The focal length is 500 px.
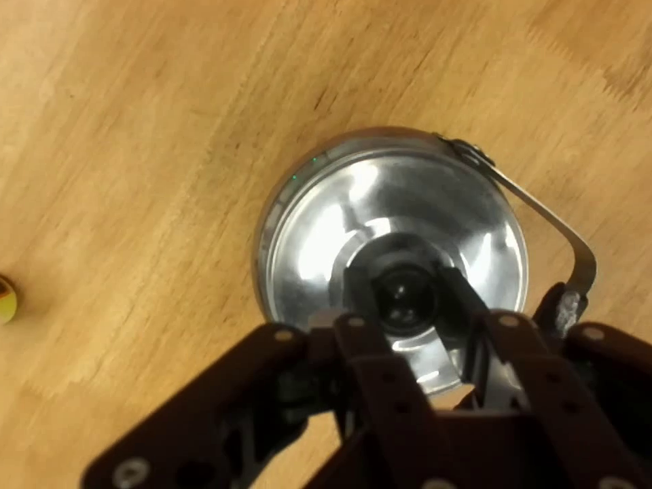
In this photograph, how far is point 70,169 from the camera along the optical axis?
0.25m

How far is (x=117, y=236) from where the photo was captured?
0.26 m

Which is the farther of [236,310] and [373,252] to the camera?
[236,310]

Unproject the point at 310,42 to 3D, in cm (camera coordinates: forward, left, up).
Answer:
(24.5, 0.8, 9.9)

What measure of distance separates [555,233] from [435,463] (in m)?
0.22

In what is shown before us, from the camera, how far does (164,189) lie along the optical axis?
10.04 inches

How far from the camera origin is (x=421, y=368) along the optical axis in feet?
0.61

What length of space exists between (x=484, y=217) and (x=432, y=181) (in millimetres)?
23

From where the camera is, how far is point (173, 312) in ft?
0.87

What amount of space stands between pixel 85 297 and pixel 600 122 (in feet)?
0.92

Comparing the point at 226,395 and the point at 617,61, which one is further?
the point at 617,61

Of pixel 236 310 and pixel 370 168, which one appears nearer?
pixel 370 168

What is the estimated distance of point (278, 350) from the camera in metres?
0.11

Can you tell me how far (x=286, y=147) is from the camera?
0.25 metres

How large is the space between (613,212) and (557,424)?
0.21 metres

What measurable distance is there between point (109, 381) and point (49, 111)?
0.475 feet

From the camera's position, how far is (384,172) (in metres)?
0.18

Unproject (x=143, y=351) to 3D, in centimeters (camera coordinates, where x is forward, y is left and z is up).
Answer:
(26.9, 9.9, -5.8)

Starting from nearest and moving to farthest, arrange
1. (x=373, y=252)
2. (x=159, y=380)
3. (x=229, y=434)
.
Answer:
(x=229, y=434), (x=373, y=252), (x=159, y=380)

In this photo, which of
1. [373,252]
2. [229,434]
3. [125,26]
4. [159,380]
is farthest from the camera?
[159,380]

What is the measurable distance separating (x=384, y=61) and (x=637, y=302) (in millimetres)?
186

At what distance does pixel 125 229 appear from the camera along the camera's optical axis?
0.846 ft

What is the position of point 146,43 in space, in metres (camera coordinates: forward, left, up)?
(0.244, 0.088, 0.098)
